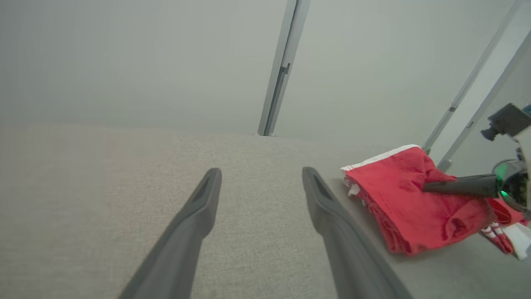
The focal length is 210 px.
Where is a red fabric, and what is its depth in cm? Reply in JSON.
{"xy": [426, 220], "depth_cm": 24.0}
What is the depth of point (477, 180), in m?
0.237
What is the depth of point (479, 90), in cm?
92.3
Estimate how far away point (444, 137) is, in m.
1.059
